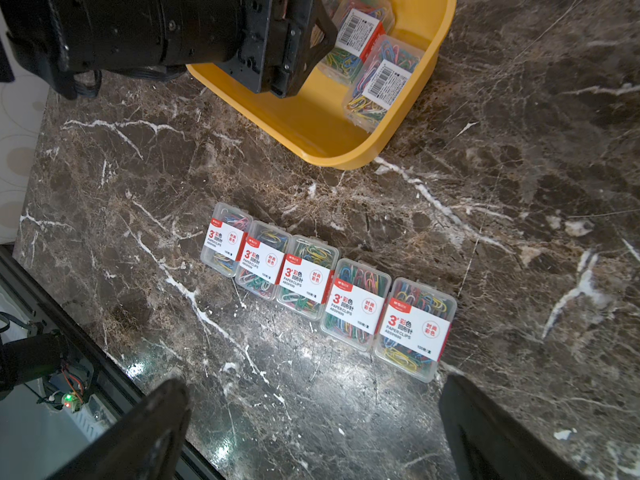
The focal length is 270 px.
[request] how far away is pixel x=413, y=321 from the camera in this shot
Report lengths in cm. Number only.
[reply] 22.4
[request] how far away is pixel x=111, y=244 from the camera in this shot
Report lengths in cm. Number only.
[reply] 41.5
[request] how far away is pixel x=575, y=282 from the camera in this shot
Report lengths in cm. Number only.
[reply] 20.8
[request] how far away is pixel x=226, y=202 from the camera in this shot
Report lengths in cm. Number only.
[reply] 33.2
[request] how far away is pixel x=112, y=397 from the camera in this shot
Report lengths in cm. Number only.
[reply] 40.5
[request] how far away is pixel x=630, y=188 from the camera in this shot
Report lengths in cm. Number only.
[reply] 19.7
